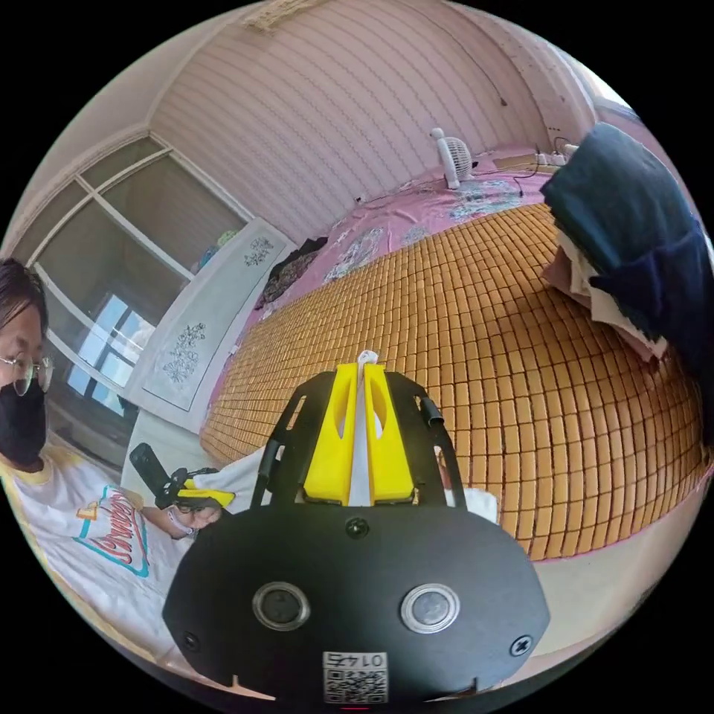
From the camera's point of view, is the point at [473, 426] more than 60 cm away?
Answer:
No.
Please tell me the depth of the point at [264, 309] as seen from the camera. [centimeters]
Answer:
129 cm.
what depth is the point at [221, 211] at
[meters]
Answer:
1.38 m.
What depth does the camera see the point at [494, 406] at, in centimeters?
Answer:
27 cm.
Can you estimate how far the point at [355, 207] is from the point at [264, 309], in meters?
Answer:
1.08 m.
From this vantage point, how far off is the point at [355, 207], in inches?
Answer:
55 in.
